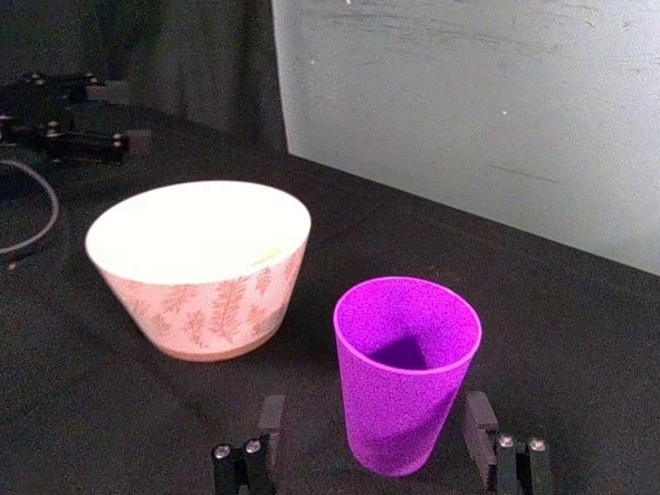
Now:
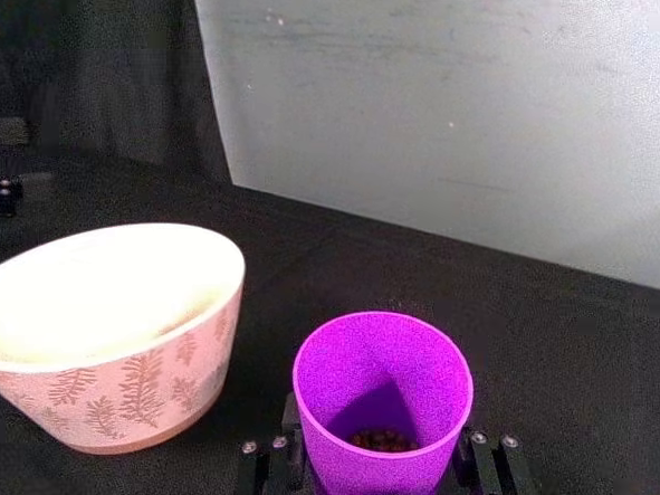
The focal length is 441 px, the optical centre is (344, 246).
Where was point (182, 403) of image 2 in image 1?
[253, 327]
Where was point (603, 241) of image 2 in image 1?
[645, 240]
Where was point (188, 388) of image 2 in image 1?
[259, 315]
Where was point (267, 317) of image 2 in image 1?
[320, 272]
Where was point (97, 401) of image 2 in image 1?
[194, 313]
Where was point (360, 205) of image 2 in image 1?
[407, 184]
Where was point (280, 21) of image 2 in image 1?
[348, 1]
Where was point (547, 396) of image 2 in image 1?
[558, 361]
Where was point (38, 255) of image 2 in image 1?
[145, 200]
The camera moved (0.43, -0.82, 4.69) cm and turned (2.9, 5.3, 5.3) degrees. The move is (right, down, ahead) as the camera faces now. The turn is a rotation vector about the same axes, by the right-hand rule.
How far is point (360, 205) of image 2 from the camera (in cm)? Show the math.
Same point in image 1: (407, 184)
Lens distortion: small
Without the rotation = (407, 184) rotated by (-2.9, -5.3, -5.3) degrees = (361, 203)
Parallax in y = 203 - 205 = -2 px, too small to triangulate
Estimated depth ≈ 84.5 cm
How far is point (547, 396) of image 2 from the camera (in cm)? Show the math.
Same point in image 1: (558, 361)
Lens distortion: small
Without the rotation = (558, 361) rotated by (-2.9, -5.3, -5.3) degrees = (522, 362)
Parallax in y = 362 - 396 = -34 px
Pixels from centre = 362 - 246 = 116 px
Depth = (focal length * move down - pixels from centre * move ahead) / parallax = (441 * (-0.82) - 116 * 4.69) / (-34) = (-361.62 - 544.04) / (-34) = -905.66 / (-34) = 26.6 cm
